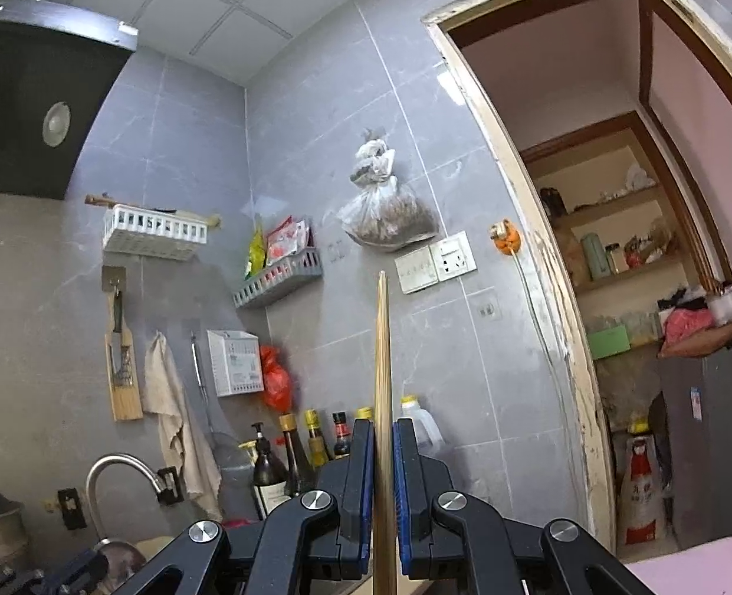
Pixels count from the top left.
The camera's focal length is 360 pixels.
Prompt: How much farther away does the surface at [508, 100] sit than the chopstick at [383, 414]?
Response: The offset in depth of the surface at [508, 100] relative to the chopstick at [383, 414] is 1.65 m.

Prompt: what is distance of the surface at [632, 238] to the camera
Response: The range from the camera to the surface at [632, 238] is 1.56 m.

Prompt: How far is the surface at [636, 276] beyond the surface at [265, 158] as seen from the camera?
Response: The range offset of the surface at [636, 276] beyond the surface at [265, 158] is 0.39 m.

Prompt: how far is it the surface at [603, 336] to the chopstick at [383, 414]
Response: The direct distance between the surface at [603, 336] and the chopstick at [383, 414] works out to 1.77 m.

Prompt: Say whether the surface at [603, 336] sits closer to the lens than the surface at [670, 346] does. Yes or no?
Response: no

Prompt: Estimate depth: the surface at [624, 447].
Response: The surface at [624, 447] lies at roughly 1.28 m from the camera.

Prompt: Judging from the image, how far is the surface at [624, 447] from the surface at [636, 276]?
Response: From the surface at [624, 447] to the surface at [636, 276] it is 0.88 m.

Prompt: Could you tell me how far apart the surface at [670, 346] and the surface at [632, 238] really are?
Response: Measured point to point, the surface at [670, 346] and the surface at [632, 238] are 0.86 m apart.

